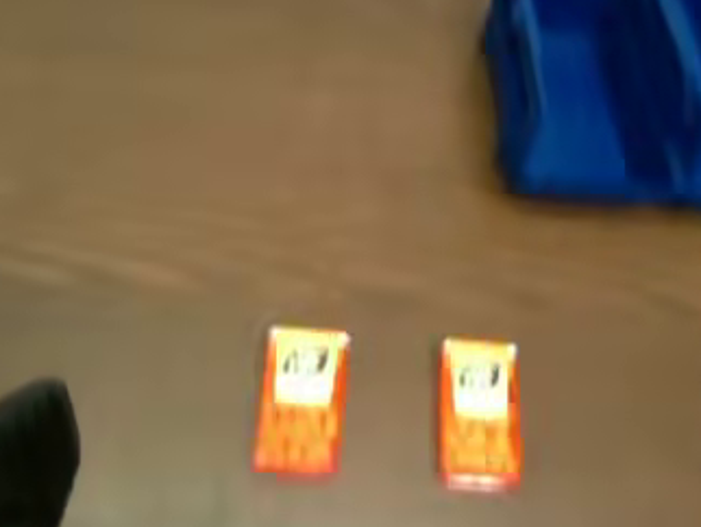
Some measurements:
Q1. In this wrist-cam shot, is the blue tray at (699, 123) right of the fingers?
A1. Yes.

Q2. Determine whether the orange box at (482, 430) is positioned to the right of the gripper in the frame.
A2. Yes.

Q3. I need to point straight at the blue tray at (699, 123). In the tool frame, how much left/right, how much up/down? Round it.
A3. The sideways and vertical offset from the gripper's axis to the blue tray at (699, 123) is 6 inches right and 3 inches down.

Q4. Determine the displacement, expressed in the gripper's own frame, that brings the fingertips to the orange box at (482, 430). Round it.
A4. It's 1 inch right, 7 inches down and 7 inches forward in the gripper's frame.

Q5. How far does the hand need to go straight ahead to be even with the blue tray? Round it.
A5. Around 11 inches forward.

